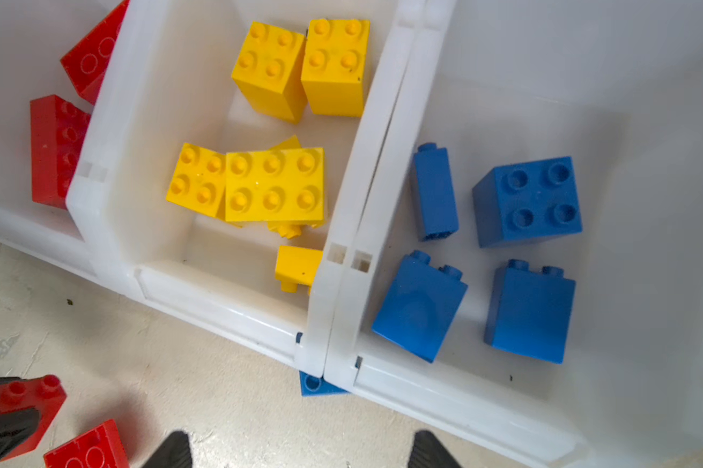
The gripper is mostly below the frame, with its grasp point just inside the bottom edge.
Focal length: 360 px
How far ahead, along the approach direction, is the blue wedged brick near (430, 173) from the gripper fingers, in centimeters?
11.0 cm ahead.
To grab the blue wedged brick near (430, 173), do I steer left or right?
It's right for the blue wedged brick near (430, 173).
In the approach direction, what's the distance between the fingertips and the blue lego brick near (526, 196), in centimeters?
Approximately 9.1 cm.
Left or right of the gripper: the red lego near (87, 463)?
Confirmed: left.
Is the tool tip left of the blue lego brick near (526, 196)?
yes
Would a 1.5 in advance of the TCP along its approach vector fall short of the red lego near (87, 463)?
yes
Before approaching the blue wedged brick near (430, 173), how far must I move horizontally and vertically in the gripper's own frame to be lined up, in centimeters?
Move 6.5 cm to the right and 4.0 cm up.
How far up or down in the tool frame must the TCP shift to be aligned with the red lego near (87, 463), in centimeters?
The TCP, moving up or down in the gripper's own frame to center on the red lego near (87, 463), needs to go 11.8 cm down.
